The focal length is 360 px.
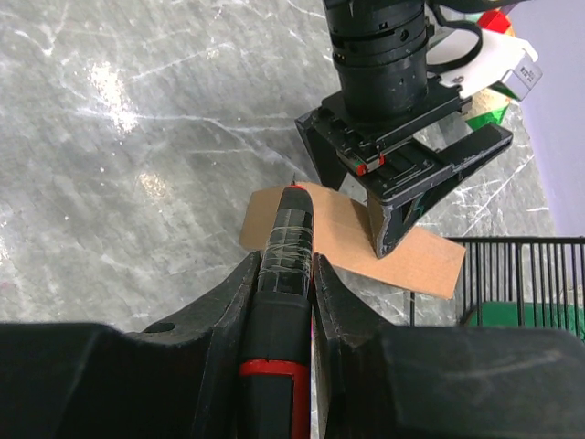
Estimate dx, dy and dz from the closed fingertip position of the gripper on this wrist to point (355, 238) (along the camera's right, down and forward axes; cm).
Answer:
(4.8, -0.3, 12.6)

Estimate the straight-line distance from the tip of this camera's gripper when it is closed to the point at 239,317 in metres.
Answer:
0.057

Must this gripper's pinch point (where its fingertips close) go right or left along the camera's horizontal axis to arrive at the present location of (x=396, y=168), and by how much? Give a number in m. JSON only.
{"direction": "right", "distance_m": 0.067}

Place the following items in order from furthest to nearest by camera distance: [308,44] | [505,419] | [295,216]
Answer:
[308,44] > [295,216] > [505,419]

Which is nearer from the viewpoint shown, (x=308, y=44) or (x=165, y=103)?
(x=165, y=103)

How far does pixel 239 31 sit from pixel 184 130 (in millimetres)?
114

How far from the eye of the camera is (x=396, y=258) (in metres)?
0.295

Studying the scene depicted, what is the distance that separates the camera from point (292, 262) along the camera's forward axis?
4.97 inches

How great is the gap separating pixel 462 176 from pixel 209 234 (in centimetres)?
20.9

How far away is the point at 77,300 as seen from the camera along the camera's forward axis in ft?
0.878

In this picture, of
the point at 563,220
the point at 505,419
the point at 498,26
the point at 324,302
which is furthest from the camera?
the point at 563,220

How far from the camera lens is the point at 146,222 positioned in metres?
0.294

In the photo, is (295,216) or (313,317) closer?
(313,317)

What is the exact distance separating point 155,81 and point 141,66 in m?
0.016

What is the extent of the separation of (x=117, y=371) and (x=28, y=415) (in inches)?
0.43

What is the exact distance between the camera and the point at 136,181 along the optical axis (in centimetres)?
29.2

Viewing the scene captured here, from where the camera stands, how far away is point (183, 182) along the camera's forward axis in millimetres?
310

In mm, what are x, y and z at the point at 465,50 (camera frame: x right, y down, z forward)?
(117, -117, 250)

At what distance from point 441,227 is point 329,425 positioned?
0.426 metres

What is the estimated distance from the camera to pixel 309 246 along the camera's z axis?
138 mm

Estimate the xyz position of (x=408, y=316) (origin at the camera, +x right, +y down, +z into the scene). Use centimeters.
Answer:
(12.9, 11.8, 42.5)

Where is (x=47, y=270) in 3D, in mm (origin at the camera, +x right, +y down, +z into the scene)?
(-184, 39, 260)

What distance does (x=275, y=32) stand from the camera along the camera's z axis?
360mm

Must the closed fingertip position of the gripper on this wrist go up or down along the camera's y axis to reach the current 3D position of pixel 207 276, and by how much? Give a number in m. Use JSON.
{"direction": "down", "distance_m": 0.033}

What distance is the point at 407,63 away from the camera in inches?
8.31

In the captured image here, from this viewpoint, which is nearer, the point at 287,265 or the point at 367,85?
the point at 287,265

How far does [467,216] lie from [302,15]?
0.329 metres
